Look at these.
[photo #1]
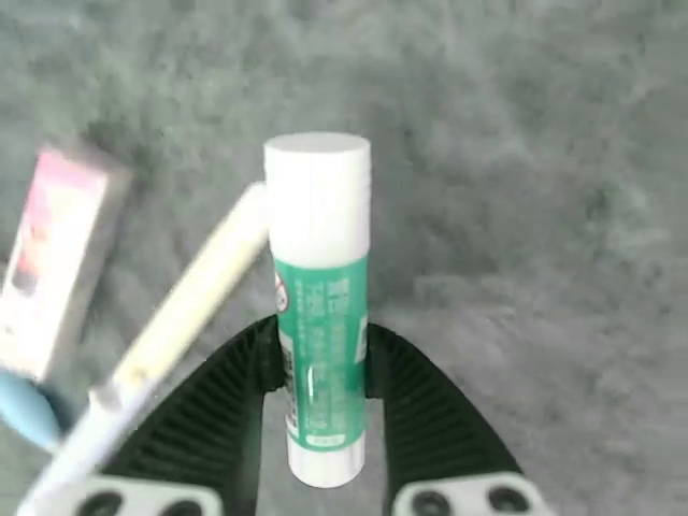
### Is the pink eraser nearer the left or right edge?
left

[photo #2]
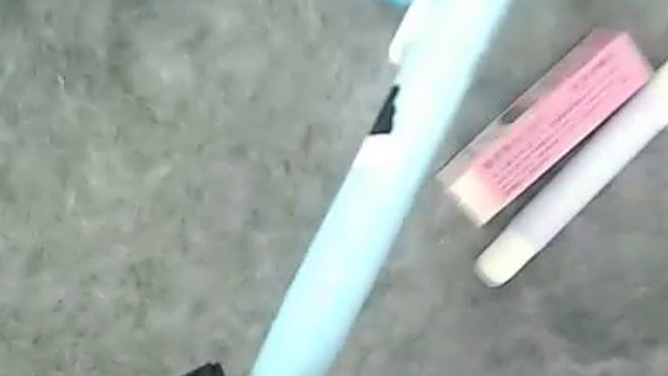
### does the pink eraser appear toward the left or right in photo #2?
right

